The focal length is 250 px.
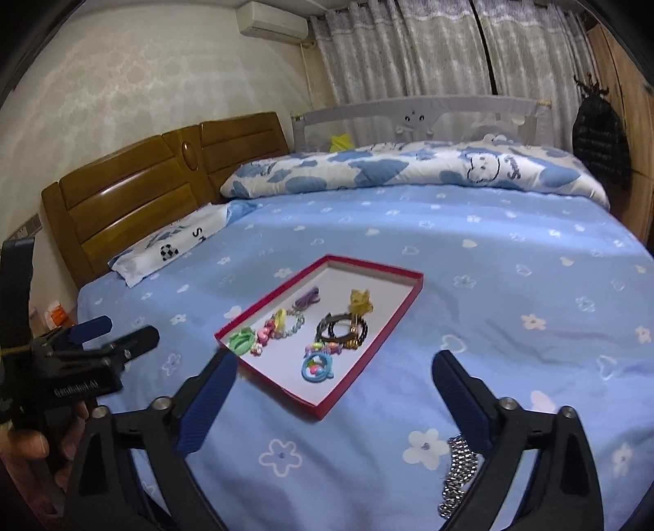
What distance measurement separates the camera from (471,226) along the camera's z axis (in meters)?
0.568

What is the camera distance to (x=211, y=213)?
1.021 m

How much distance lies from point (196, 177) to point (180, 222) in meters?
0.334

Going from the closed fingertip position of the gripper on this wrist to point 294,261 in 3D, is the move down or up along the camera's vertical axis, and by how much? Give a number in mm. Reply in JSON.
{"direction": "up", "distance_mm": 80}

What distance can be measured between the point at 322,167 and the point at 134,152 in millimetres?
1006

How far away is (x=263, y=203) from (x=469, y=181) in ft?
3.069

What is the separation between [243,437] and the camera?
0.223 metres

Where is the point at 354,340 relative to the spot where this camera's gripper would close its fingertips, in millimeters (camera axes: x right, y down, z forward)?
(29, 43, 194)

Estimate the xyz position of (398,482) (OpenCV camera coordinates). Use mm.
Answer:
(58, 176, 162)

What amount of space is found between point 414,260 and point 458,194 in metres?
0.517

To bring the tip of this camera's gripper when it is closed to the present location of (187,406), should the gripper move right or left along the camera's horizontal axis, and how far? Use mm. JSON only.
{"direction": "left", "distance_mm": 50}

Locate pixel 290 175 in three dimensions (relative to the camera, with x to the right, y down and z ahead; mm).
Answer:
(-215, -541, 1204)

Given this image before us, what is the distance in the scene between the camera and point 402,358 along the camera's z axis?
29.3cm

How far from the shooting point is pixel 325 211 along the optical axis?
2.791 ft

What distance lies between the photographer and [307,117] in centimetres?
165.1

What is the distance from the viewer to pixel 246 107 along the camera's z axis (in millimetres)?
1456

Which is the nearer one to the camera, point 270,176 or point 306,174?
point 306,174

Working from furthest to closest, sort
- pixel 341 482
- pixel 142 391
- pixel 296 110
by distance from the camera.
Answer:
pixel 296 110 > pixel 142 391 > pixel 341 482

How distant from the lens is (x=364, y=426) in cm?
22.1

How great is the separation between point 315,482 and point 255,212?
1.045 meters

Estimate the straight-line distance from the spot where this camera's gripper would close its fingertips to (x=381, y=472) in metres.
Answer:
0.148

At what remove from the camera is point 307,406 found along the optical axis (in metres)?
0.234

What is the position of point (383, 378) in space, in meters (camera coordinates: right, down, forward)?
(0.060, 0.113, 0.272)

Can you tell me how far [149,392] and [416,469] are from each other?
0.377m

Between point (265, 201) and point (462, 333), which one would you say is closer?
point (462, 333)

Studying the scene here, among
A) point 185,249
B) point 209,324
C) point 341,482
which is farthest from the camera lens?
point 185,249

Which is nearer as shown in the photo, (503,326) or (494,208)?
(503,326)
